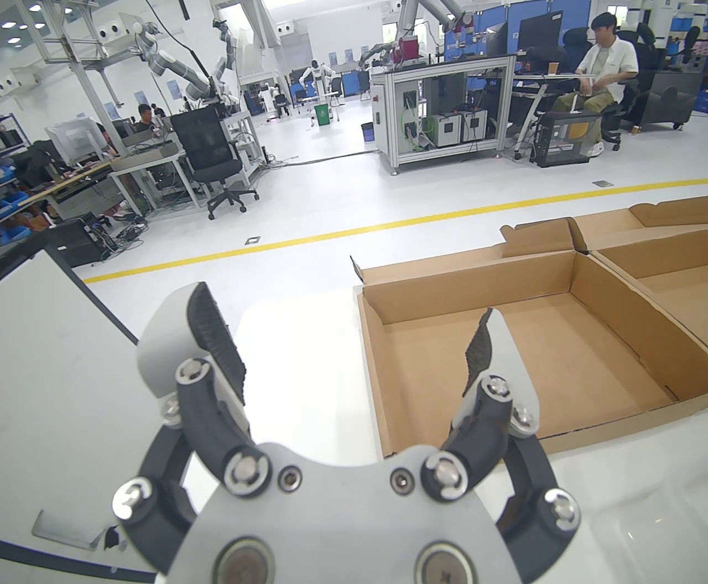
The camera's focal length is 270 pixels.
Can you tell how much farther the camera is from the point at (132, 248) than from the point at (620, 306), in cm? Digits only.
239.1
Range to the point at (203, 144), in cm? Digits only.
266.4
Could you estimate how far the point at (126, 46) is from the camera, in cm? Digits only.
283.3
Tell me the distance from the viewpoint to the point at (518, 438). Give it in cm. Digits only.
7.6
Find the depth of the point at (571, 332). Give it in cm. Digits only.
33.3
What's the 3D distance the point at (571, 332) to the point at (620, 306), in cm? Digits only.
6.2
